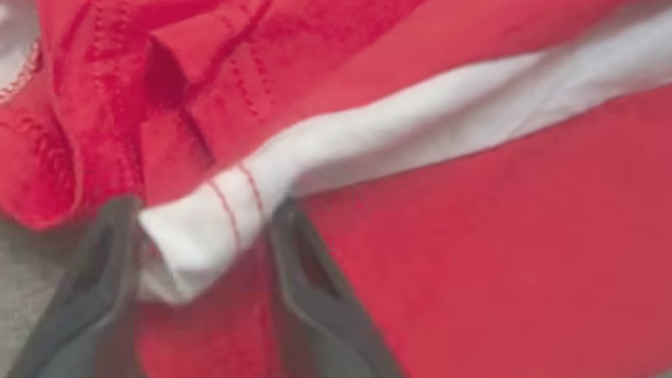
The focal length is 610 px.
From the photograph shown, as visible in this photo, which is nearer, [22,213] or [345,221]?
[22,213]

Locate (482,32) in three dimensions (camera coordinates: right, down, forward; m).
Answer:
(0.026, -0.028, 0.117)

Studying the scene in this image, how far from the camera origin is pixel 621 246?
13.8 centimetres

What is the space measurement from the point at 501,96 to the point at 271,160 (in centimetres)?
5.9

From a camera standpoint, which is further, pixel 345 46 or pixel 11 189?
pixel 345 46

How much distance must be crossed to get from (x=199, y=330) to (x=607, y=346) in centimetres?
7.6

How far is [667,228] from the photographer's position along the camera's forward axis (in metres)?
0.143

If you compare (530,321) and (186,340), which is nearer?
(186,340)

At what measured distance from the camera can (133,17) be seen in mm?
112

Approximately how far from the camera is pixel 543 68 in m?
0.138

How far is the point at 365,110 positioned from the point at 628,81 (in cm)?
8.1

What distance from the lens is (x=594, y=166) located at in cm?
14.6

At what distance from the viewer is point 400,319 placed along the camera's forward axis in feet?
0.378

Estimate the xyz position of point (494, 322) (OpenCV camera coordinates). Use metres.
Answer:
(0.028, 0.024, 0.122)

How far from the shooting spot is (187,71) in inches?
4.03

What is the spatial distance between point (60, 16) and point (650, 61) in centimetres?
13.2

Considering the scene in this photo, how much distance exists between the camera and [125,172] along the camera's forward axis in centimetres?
10.2

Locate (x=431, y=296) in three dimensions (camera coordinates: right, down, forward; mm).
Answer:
(17, 19, 120)

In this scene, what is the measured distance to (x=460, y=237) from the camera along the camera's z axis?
12.8 centimetres

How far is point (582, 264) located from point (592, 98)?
0.136ft
